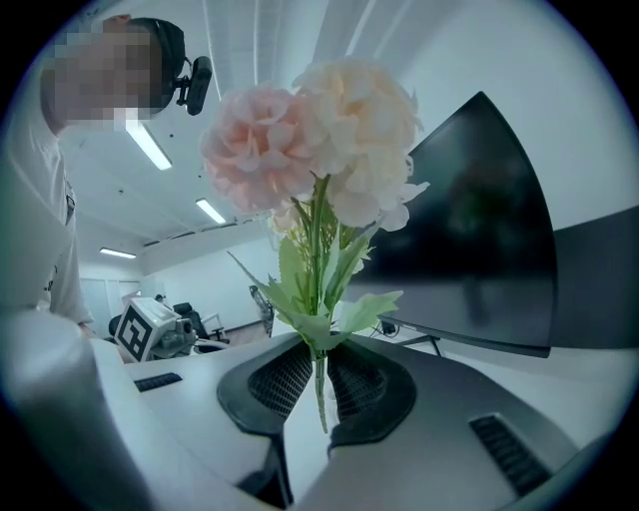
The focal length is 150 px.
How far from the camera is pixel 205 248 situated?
349.3 cm

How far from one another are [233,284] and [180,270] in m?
1.620

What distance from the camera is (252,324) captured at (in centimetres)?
335.6

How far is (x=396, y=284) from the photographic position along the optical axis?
33.8 cm

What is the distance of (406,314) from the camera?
0.332 meters

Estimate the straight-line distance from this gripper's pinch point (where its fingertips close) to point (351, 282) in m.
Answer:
0.472

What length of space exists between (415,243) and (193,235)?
16.301 feet

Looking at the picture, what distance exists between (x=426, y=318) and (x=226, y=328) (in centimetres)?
420.5

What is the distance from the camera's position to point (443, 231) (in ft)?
0.643

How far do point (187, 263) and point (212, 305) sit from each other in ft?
4.430

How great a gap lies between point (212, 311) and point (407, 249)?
431.7 centimetres

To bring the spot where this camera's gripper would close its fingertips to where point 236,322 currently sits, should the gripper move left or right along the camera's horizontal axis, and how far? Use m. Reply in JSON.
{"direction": "left", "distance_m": 2.067}

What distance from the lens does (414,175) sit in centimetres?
20.6

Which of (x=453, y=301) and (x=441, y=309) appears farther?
(x=441, y=309)

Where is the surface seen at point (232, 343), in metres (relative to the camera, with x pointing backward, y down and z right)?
(-2.555, 1.803, -1.790)

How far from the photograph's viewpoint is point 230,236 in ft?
12.270

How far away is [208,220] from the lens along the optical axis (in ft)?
11.427

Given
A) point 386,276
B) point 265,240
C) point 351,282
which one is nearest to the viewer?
point 386,276

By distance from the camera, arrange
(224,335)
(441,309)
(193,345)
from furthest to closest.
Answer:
(224,335) > (441,309) > (193,345)

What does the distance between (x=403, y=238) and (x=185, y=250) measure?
194.53 inches

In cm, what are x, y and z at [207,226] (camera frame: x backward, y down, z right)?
(-358.5, -81.5, -314.1)

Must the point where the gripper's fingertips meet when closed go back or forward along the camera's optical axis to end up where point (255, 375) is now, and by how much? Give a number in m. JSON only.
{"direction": "back", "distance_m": 0.057}

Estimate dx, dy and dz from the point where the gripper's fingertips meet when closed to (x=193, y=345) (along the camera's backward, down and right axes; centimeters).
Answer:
(-6.2, 8.5, -18.7)

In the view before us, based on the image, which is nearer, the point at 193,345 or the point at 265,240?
the point at 193,345

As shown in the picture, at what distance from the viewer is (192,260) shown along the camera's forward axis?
10.911 ft

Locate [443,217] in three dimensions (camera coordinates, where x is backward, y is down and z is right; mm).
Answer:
(-188, -58, 188)

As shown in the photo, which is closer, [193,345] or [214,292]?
[193,345]
